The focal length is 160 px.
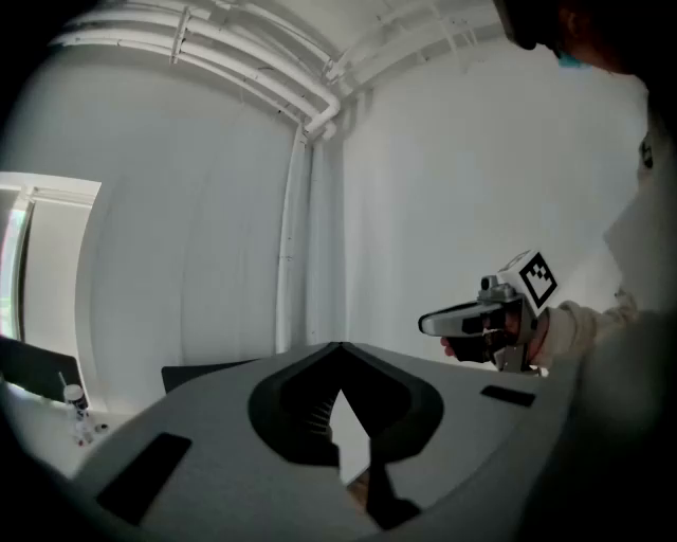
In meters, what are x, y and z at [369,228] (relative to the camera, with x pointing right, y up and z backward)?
(0.216, 0.291, -1.094)

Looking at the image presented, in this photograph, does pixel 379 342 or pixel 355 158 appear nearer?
pixel 379 342

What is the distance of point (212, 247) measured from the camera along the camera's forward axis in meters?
0.680

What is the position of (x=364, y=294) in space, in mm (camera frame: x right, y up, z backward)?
(173, -174, -1071)

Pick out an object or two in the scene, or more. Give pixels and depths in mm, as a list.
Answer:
- point (339, 349): 100 mm

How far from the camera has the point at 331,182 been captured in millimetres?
1375

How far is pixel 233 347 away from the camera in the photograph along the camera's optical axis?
0.700m

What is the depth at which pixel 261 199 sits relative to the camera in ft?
2.928

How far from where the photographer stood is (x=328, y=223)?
1252 mm

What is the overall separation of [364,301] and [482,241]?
2.607 feet

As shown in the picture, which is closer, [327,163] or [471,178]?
[471,178]

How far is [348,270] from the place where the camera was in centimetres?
117.1

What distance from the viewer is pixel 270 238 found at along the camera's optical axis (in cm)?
92.2

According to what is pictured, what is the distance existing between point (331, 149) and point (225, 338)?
1.857 metres

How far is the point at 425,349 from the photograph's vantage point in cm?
78.2

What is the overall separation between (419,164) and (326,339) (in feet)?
4.504

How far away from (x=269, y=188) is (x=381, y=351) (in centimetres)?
112.5

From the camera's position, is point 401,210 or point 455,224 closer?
point 455,224
